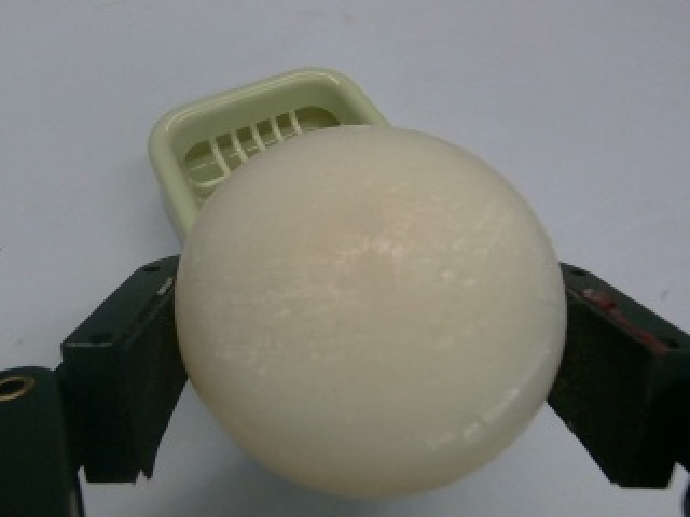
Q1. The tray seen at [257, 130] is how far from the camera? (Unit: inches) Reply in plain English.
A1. The depth of the tray seen at [257, 130] is 7.4 inches.

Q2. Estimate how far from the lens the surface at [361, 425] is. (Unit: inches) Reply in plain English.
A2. In camera coordinates, the surface at [361, 425] has a depth of 2.5 inches.

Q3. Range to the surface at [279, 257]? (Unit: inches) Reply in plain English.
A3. The z-distance from the camera to the surface at [279, 257] is 2.8 inches.

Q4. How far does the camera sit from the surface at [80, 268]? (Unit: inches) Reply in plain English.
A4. Seen from the camera, the surface at [80, 268] lies at a depth of 6.6 inches.

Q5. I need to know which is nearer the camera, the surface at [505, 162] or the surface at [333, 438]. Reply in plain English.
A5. Comparing the surface at [505, 162] with the surface at [333, 438], the nearer to the camera is the surface at [333, 438].

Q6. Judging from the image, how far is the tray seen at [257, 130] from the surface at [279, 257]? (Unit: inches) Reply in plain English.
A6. A straight line from the tray seen at [257, 130] to the surface at [279, 257] would be 5.1 inches long.

